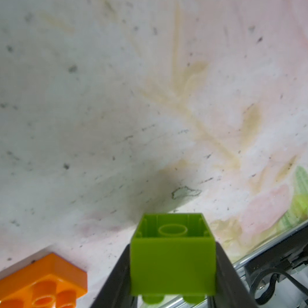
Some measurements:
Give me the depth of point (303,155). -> Approx. 12.2 cm.
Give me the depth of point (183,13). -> Approx. 5.6 cm.
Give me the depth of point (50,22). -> Approx. 5.0 cm.
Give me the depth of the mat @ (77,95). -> Approx. 6.2 cm.
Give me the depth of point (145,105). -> Approx. 7.0 cm.
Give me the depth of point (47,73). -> Approx. 5.7 cm.
